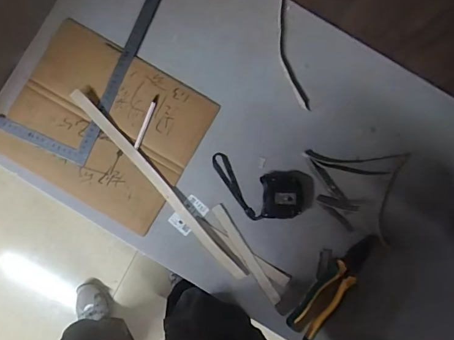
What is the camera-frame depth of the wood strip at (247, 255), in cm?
65.3
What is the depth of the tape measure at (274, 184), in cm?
64.8
